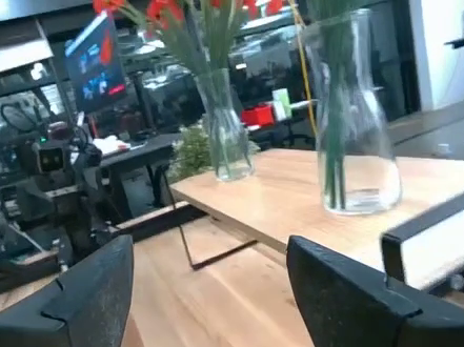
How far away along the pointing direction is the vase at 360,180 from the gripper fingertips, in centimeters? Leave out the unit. 14.6
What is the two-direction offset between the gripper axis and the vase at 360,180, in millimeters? right by 122 / down by 27
